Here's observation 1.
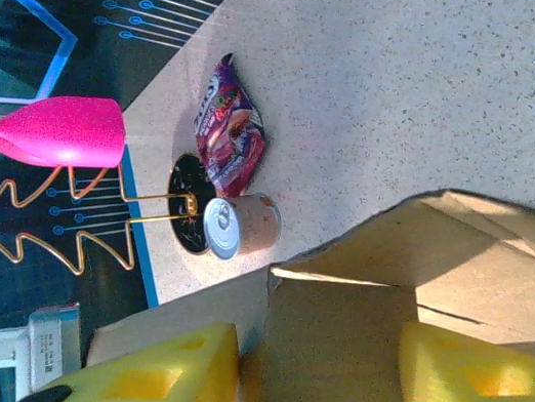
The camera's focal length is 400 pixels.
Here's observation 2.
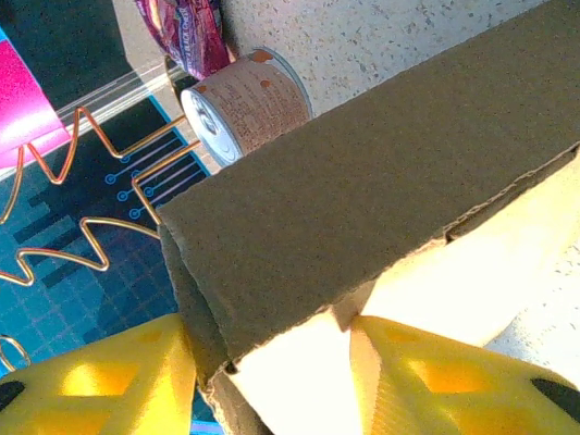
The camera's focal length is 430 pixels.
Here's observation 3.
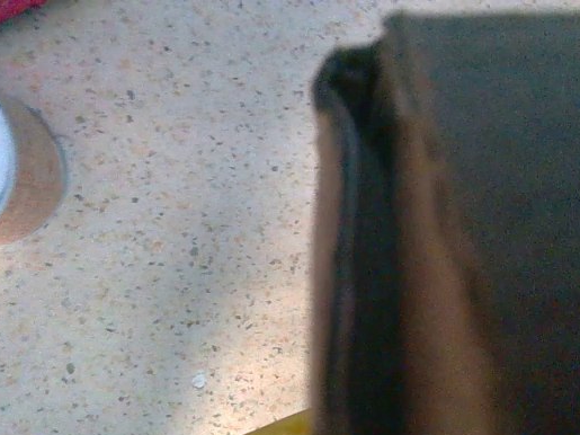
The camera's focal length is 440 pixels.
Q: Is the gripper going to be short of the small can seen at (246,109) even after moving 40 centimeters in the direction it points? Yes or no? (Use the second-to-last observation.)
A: no
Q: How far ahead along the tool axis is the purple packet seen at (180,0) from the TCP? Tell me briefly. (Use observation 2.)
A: Roughly 24.4 centimeters.
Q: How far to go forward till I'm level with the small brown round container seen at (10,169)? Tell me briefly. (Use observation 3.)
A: That'd be 8.5 centimeters.
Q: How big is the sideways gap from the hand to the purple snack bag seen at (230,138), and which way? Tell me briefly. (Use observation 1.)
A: For the purple snack bag seen at (230,138): 10.4 centimeters left.
